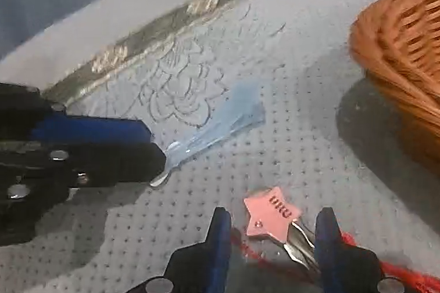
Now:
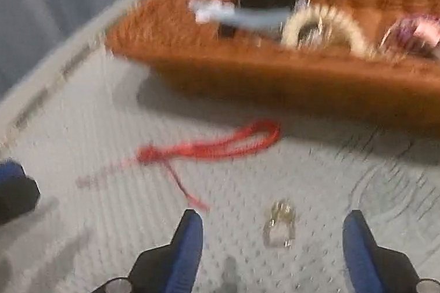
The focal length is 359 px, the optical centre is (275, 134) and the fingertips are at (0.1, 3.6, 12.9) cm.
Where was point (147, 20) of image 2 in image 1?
[409, 25]
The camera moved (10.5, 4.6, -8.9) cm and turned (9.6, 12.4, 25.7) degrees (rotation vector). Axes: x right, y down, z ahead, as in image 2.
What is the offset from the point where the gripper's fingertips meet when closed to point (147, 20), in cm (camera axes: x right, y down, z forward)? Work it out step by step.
In image 1: (409, 25)
Lens distortion: too large to triangulate
Estimated depth ≈ 25.3 cm
Right of the camera ≈ -9.8 cm
Down from the camera ≈ -8.7 cm
Offset = (right, down, depth) − fingertips = (-9.8, -8.7, 25.3) − (0.1, 3.6, 12.9) = (-9.9, -12.3, 12.4) cm
If I closed now, would that point be between the fingertips? no
